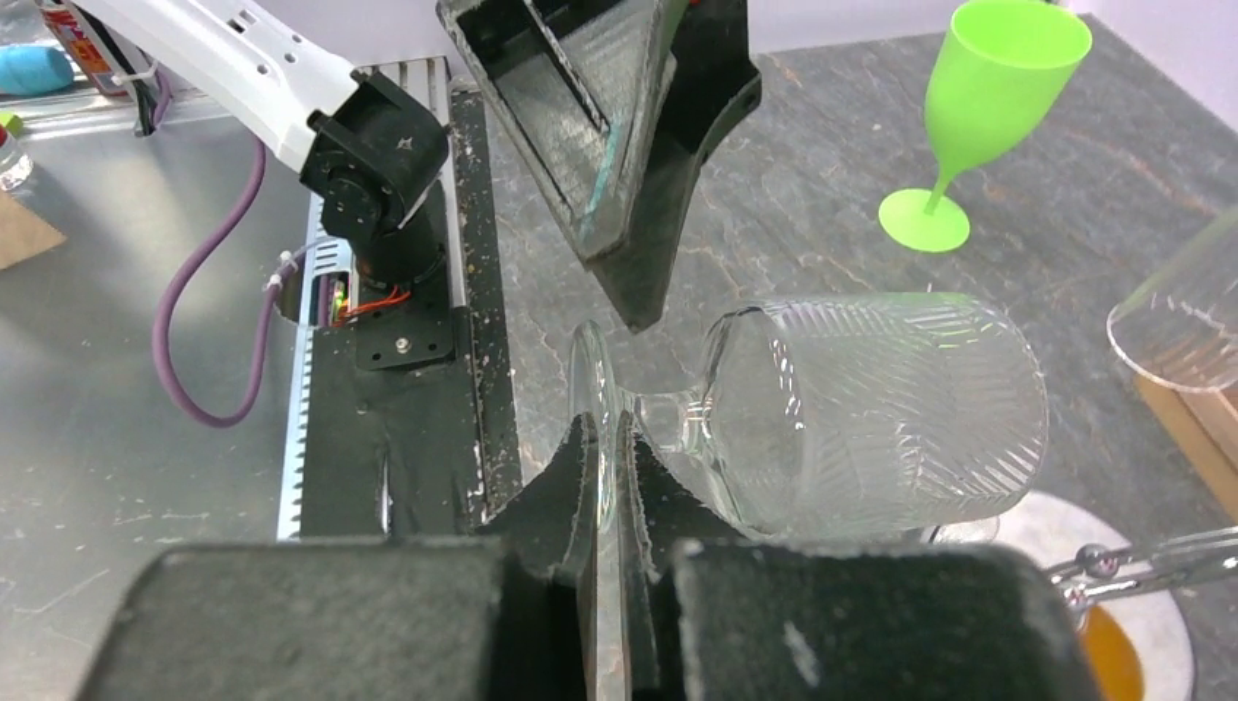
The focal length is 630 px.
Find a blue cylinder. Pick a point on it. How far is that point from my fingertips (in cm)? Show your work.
Where the fingertips would meet: pixel (611, 425), depth ≈ 14.9 cm
Blue cylinder: pixel (37, 69), depth ≈ 64.9 cm
Forward = object depth - fingertip depth = 64.9 - 14.9 = 50.0 cm
Right of the fingertips ≈ -59.9 cm
Down from the fingertips ≈ -31.1 cm
Distance = √(forward² + right² + down²) = √(50.0² + (-59.9)² + (-31.1)²) = 84.0 cm
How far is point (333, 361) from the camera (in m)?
0.458
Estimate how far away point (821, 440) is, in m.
0.142
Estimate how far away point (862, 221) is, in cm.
53.6
